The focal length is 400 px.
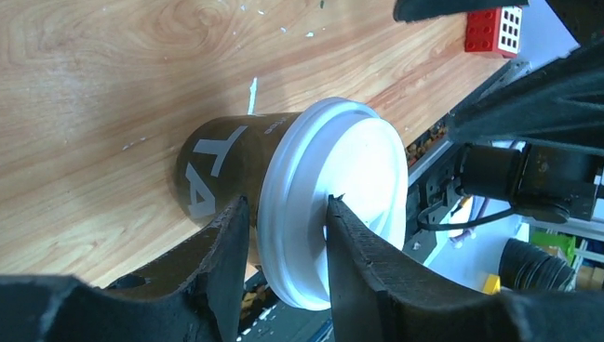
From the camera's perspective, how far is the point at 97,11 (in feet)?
0.574

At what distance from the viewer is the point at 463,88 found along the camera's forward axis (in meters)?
0.492

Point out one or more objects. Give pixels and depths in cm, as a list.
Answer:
- small black paper cup (220, 159): 18.5 cm

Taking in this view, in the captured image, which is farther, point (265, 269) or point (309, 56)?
point (309, 56)

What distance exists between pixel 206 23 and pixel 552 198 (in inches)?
14.91

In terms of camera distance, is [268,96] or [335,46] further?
[335,46]

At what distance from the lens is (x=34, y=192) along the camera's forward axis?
0.553 feet

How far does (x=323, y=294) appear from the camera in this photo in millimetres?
149

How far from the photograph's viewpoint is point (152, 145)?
0.674 ft

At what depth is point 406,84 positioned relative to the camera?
38.7 centimetres

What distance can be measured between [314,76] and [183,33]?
0.107 metres

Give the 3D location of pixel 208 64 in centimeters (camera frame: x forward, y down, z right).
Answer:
(22.2, -6.0, -5.3)

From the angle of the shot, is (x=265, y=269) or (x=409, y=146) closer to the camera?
(x=265, y=269)

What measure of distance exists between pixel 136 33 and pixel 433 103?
1.092ft

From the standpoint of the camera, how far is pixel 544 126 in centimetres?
15.6

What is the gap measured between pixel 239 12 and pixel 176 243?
138 mm

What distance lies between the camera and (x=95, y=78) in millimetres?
179

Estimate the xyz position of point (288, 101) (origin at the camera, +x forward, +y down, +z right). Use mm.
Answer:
(273, -47, -10)
